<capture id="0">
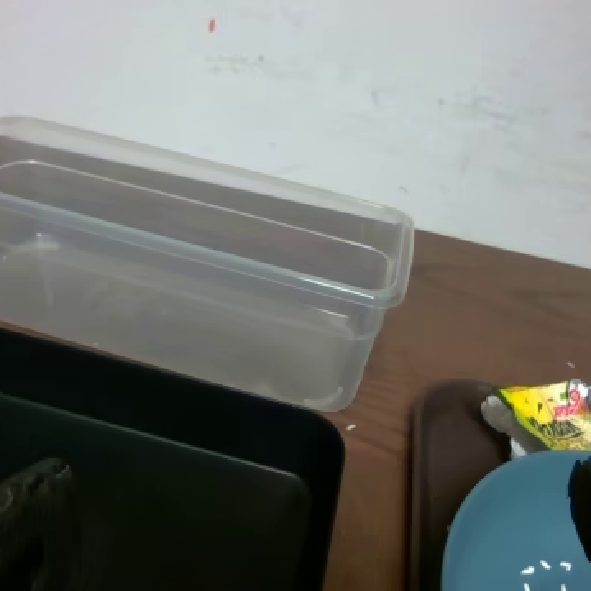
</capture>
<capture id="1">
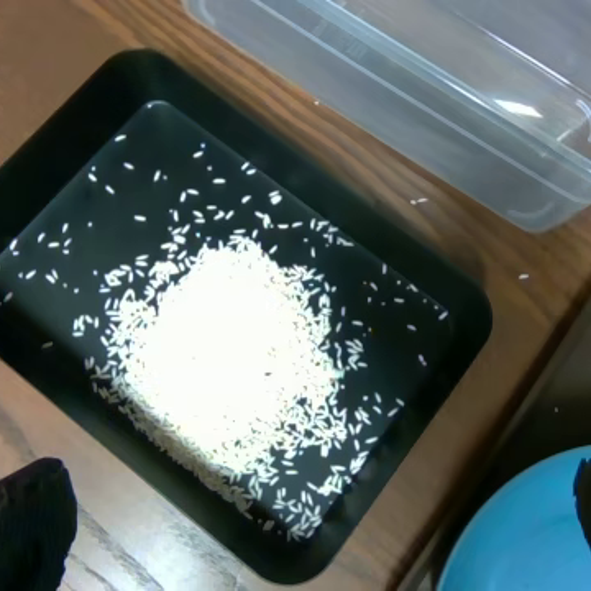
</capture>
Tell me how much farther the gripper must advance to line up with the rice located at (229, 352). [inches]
7.8 in
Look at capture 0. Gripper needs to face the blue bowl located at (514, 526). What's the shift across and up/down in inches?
right: 3.5 in, then down: 5.2 in
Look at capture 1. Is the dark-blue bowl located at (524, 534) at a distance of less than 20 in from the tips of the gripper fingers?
yes
